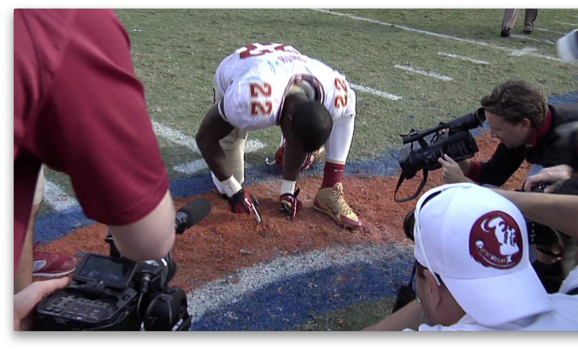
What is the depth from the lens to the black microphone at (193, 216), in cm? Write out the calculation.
Edges: (175, 227), (211, 204)
Actual span parallel to the image plane ~ 14.9 cm
Span in the image = sqrt((211 - 175)**2 + (227 - 204)**2) = 43 px
Focal length ~ 480 px
Depth = focal length * actual span / span in the image = 480 * 14.9 / 43 = 166.3 cm
